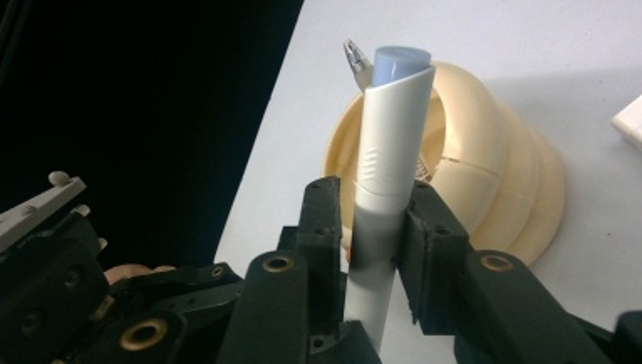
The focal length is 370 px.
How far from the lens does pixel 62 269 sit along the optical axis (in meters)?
0.142

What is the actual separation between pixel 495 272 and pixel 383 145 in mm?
35

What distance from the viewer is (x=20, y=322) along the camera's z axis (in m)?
0.125

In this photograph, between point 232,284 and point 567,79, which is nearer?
point 232,284

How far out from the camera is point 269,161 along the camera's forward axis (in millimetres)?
477

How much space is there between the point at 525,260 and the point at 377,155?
5.42 inches

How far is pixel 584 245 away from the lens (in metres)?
0.176

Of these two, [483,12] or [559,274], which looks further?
[483,12]

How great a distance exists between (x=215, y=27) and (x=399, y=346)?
1.084m

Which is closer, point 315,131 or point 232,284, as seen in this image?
point 232,284

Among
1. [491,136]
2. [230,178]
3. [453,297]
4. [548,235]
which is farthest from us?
[230,178]

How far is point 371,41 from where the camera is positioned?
373mm

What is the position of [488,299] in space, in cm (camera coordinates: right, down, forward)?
(2.9, 2.0, 6.2)

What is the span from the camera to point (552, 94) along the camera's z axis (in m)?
0.209

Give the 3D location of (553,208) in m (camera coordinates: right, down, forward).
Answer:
(0.113, 0.013, 0.172)

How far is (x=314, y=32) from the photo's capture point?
19.02 inches

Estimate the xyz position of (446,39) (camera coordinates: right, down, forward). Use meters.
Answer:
(0.101, -0.115, 0.290)

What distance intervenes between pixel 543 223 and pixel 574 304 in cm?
4.4

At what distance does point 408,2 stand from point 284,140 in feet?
0.694

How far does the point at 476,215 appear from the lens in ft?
0.453

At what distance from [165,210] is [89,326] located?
44.19 inches

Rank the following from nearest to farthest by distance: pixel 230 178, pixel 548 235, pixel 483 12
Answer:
pixel 548 235 < pixel 483 12 < pixel 230 178

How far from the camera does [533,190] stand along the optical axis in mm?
157
